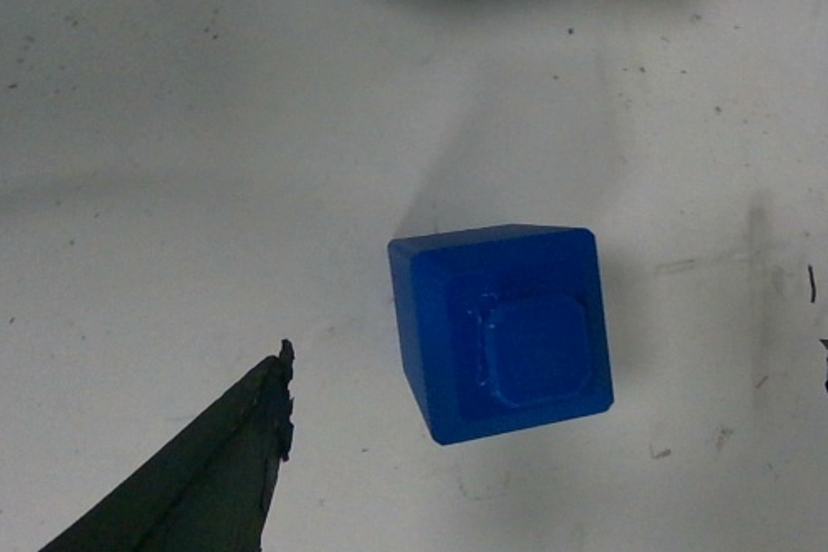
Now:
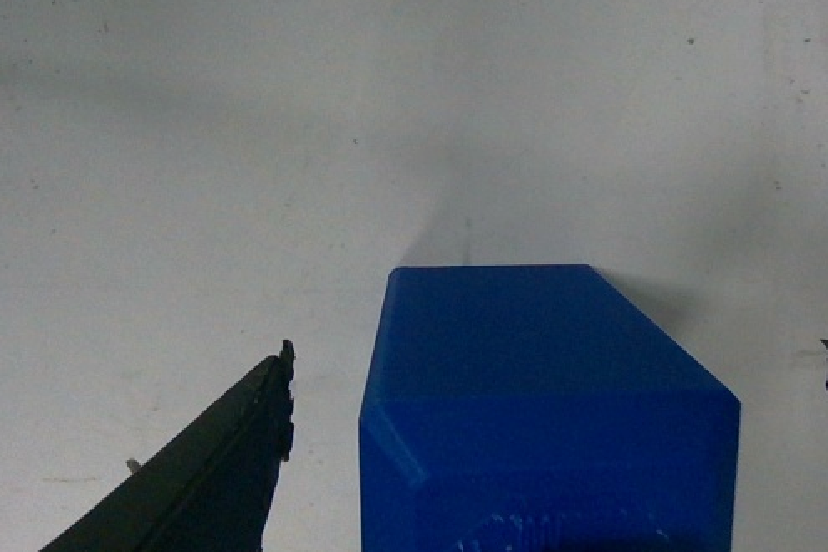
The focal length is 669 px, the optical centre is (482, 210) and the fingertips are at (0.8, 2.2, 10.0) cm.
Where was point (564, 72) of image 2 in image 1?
[480, 106]
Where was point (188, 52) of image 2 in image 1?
[243, 118]
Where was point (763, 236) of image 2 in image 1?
[621, 192]
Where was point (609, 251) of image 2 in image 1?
[526, 212]
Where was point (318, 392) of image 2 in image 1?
[350, 332]
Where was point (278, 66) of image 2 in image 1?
[302, 120]
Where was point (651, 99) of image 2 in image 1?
[537, 116]
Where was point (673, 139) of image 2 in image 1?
[554, 138]
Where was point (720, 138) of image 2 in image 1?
[583, 134]
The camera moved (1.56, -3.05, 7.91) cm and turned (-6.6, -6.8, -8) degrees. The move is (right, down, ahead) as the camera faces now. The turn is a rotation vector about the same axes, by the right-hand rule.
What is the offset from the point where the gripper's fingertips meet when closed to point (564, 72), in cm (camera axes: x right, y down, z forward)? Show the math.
Same point in image 1: (480, 106)
Lens distortion: small
Without the rotation = (480, 106) rotated by (6.6, 6.8, 8) degrees = (581, 31)
Shift in y = 31 - 72 = -41 px
Pixels from centre = 31 - 210 = -179 px
Depth = (focal length · move down - pixels from centre · move ahead) / shift = (669 · (-3.05) - (-179) · 7.91) / (-41) = (-2040.45 - (-1415.89)) / (-41) = -624.56 / (-41) = 15.2 cm
Right of the camera = (x - centre x) · depth / focal length = (564 - 482) · 15.2 / 669 = 1.9 cm
Down from the camera = (y - centre y) · depth / focal length = (72 - 210) · 15.2 / 669 = -3.1 cm
Offset = (right, down, depth) - fingertips = (1.9, -3.1, 15.2) - (0.8, 2.2, 10.0) = (1.1, -5.3, 5.2) cm
Between the fingers? no
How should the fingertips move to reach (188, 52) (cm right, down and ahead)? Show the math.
Same point in image 1: (243, 118)
Lens distortion: small
Without the rotation = (243, 118) rotated by (6.6, 6.8, 8) degrees = (344, 16)
Shift in x = 344 - 188 = 156 px
Pixels from centre = 344 - 482 = -138 px
Depth = (focal length · move right - pixels from centre · move ahead) / shift = (669 · 1.56 - (-138) · 7.91) / 156 = (1043.64 - (-1091.58)) / 156 = 2135.22 / 156 = 13.7 cm
Right of the camera = (x - centre x) · depth / focal length = (188 - 482) · 13.7 / 669 = -6.0 cm
Down from the camera = (y - centre y) · depth / focal length = (52 - 210) · 13.7 / 669 = -3.2 cm
Offset = (right, down, depth) - fingertips = (-6.0, -3.2, 13.7) - (0.8, 2.2, 10.0) = (-6.8, -5.4, 3.7) cm
Between the fingers? no
